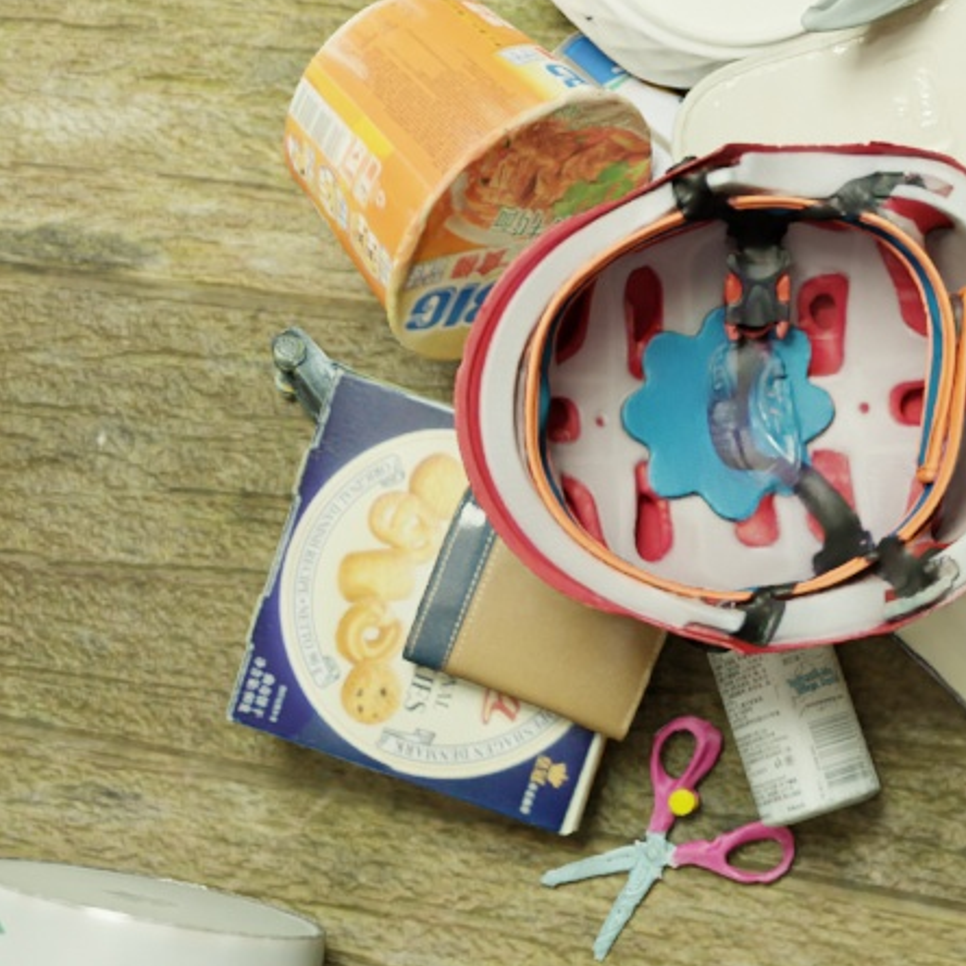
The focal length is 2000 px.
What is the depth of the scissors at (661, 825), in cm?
97.7
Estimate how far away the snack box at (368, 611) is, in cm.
97.7
